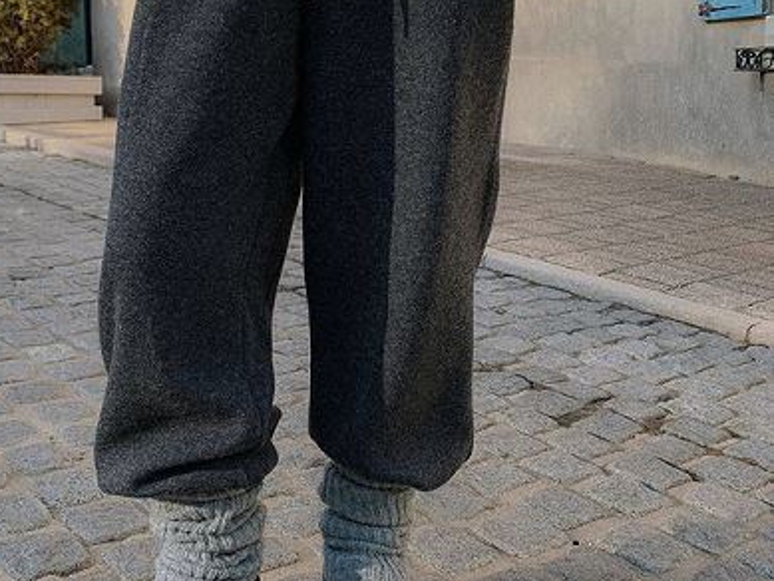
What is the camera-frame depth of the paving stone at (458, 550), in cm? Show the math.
Edge pixels: (409, 552), (495, 552)
Physical span across the view ≈ 14.9 cm
Span in pixels = 495 − 409 = 86 px
Focal length ≈ 1020 px
Depth = focal length × physical span ÷ span in pixels = 1020 × 14.9 ÷ 86 = 176.7 cm
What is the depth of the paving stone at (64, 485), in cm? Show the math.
Edge pixels: (37, 493), (95, 482)
Physical span across the view ≈ 11.3 cm
Span in pixels = √((95 − 37)² + (493 − 482)²) = 59 px
Depth = focal length × physical span ÷ span in pixels = 1020 × 11.3 ÷ 59 = 195.4 cm
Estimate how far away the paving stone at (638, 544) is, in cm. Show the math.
Edge pixels: (610, 527), (682, 561)
Physical span across the view ≈ 13.8 cm
Span in pixels = √((682 − 610)² + (561 − 527)²) = 80 px
Depth = focal length × physical span ÷ span in pixels = 1020 × 13.8 ÷ 80 = 175.9 cm
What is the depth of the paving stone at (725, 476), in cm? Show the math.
Edge pixels: (691, 462), (773, 485)
Physical span across the view ≈ 17.7 cm
Span in pixels = √((773 − 691)² + (485 − 462)²) = 85 px
Depth = focal length × physical span ÷ span in pixels = 1020 × 17.7 ÷ 85 = 212.4 cm
